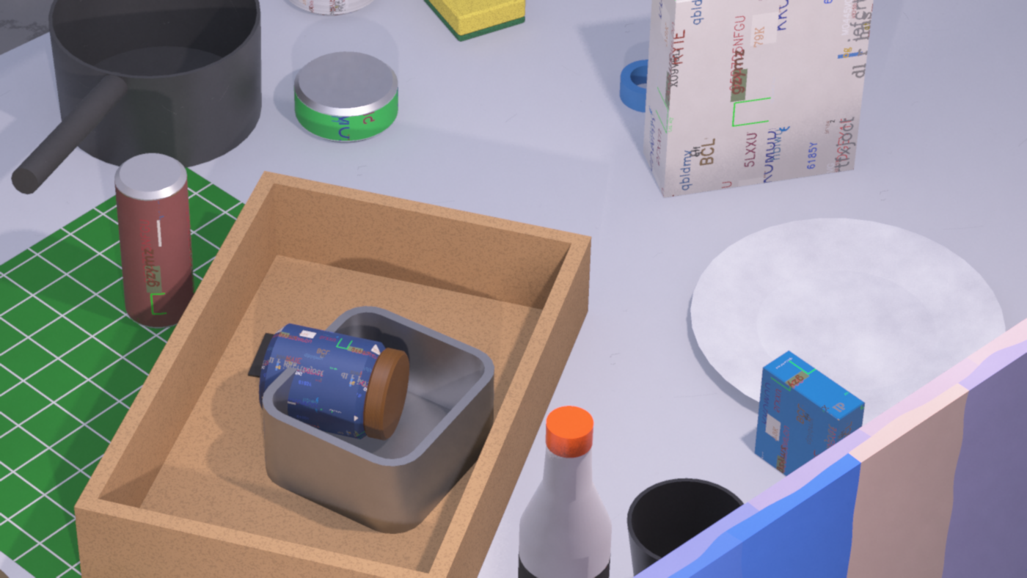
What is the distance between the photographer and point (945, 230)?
2461mm

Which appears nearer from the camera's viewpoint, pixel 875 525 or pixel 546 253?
pixel 875 525

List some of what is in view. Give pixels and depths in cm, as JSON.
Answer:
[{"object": "can", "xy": [155, 239], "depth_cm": 229.3}, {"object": "pot", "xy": [150, 105], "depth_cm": 245.4}]

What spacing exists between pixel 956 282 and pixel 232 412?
22.34 inches

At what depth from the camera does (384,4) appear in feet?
8.78

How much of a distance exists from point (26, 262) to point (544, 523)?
1.988ft

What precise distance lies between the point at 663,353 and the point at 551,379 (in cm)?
10.4

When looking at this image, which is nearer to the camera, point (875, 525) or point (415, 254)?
point (875, 525)

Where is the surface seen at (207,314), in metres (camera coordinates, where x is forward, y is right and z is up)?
(2.275, -0.224, -0.019)

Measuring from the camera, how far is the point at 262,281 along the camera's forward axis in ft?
7.86

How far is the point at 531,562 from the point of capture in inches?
79.03

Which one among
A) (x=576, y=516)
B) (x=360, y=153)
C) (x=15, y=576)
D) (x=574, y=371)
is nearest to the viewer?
(x=576, y=516)

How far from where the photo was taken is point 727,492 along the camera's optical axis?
209.9cm

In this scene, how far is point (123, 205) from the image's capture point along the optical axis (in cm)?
228.2

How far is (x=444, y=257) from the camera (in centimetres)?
237.0

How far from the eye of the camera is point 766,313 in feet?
7.80

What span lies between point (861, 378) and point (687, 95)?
0.27 m

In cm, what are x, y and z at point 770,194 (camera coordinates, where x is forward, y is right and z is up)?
(249.1, 20.6, 7.6)
